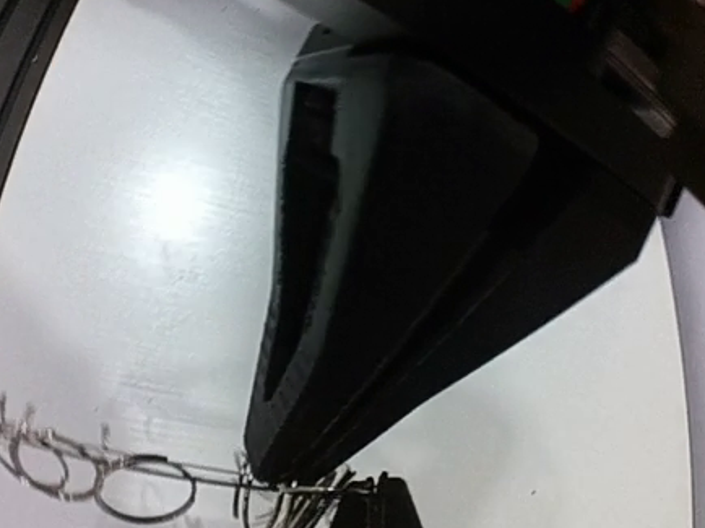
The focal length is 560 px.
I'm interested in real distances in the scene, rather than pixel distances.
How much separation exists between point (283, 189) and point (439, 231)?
1.90 inches

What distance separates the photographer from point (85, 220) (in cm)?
30.1

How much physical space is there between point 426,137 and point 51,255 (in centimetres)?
28.8

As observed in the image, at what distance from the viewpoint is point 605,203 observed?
0.224 ft

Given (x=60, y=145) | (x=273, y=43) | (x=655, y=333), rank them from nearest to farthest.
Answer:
(x=60, y=145)
(x=273, y=43)
(x=655, y=333)

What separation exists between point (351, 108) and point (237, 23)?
386mm

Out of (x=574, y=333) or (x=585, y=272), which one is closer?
(x=585, y=272)

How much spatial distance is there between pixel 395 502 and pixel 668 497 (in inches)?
22.89

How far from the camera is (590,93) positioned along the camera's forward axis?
62 millimetres

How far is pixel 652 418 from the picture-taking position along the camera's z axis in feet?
1.72

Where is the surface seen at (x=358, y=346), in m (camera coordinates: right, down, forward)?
(0.001, 0.011, 0.077)

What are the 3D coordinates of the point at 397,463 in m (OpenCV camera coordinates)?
(0.029, 0.135, 0.358)

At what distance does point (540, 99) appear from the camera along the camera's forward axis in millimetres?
60

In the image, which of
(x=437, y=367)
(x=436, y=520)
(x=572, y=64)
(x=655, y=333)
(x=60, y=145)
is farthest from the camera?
(x=655, y=333)

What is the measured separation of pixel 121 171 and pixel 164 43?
109 millimetres

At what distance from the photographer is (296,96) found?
10.2 centimetres

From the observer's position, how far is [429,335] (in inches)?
3.09

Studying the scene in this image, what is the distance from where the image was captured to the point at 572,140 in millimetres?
63

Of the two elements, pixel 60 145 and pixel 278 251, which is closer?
pixel 278 251

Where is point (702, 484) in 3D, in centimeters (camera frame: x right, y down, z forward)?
(42.4, 28.2, 55.6)

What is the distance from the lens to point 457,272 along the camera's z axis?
0.07 meters

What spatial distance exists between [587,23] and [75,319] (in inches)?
11.62

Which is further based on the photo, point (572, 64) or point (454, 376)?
point (454, 376)
